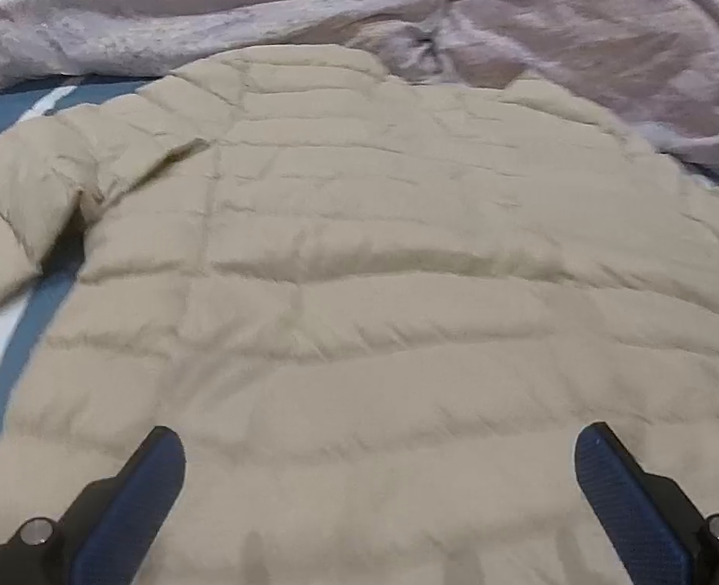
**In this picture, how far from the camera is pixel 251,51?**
15.9 in

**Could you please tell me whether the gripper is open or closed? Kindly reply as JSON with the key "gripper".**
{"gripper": "open"}

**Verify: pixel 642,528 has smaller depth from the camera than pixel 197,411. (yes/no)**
Yes

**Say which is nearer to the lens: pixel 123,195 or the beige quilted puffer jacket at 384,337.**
The beige quilted puffer jacket at 384,337

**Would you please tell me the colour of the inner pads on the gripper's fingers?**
The pads are dark blue.

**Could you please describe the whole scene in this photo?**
A quilted puffer jacket is spread out flat, with one sleeve visible at the left, on a blue surface with white stripes. Rumpled, soft-looking fabric in pale greyish and mauve tones lies behind it. Two gripper fingers reach in from the bottom corners.

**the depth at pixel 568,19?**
17.0 in

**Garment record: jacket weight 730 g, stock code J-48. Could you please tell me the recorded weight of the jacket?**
730 g

